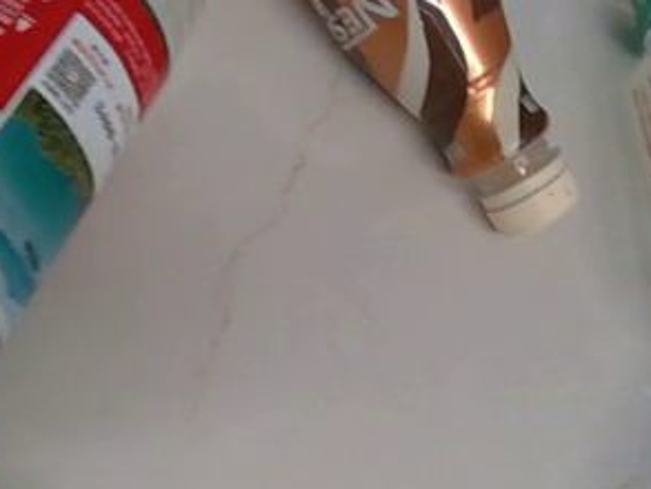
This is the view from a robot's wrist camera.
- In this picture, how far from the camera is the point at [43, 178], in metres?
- The camera is separated from the point at [43, 178] by 0.190 m.
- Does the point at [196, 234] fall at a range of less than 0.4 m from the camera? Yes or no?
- Yes.
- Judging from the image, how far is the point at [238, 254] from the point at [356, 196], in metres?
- Between the point at [238, 254] and the point at [356, 196], the distance is 0.054 m.
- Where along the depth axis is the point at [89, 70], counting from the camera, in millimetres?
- From the viewpoint of this photo, the point at [89, 70] is 203 mm away.
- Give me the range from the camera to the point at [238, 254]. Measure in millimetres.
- The z-distance from the camera to the point at [238, 254] is 271 mm.
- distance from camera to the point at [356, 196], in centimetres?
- The camera sees the point at [356, 196] at a depth of 30.4 cm.
